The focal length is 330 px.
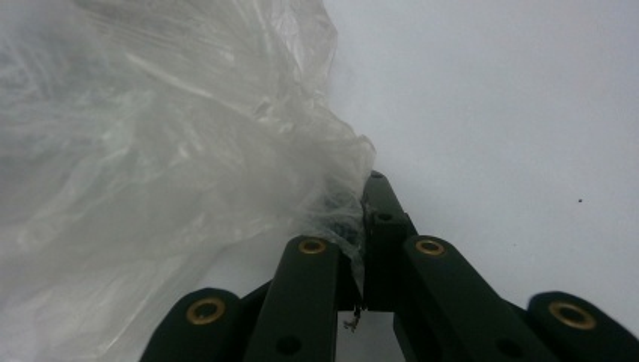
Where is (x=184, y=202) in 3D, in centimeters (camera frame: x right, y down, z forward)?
(-4.2, 0.7, 10.2)

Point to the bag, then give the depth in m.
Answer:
[187,151], 0.113 m

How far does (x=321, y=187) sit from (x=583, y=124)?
0.14 meters

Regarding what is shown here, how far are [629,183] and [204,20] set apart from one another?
8.15 inches

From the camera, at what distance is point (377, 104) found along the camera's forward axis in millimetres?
150

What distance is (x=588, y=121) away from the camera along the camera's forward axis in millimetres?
158

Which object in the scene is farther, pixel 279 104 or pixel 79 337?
pixel 279 104

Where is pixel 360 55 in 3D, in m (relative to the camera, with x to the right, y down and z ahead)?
(0.021, -0.063, 0.165)

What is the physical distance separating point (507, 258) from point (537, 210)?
0.03 meters

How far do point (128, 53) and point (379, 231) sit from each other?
0.447ft

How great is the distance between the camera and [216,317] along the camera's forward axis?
57mm

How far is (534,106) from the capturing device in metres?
0.16

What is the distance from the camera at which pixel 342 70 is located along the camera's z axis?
0.16m

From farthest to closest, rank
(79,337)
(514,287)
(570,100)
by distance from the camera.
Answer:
1. (570,100)
2. (514,287)
3. (79,337)

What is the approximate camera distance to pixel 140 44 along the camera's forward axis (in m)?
0.15

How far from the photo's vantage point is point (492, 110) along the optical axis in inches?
6.14

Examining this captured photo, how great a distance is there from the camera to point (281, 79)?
140mm

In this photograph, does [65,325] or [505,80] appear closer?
[65,325]
